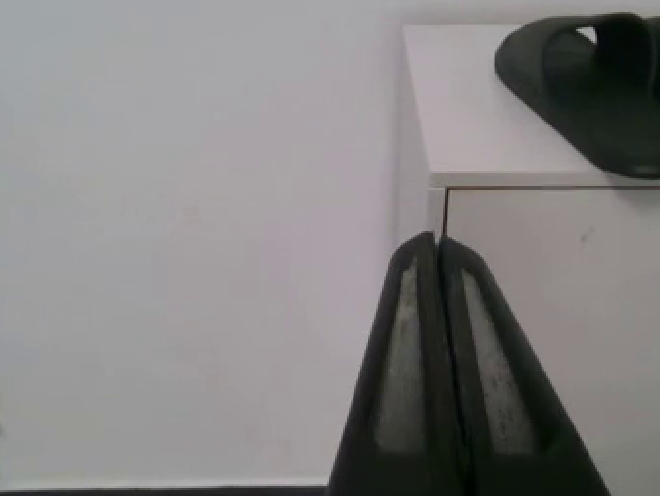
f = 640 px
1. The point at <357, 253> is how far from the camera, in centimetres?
63.8 centimetres
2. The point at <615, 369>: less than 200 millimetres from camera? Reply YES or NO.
NO
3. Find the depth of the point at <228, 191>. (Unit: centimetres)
60.4 centimetres
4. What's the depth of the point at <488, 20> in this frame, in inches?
20.5 inches
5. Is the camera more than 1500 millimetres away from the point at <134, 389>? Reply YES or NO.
NO
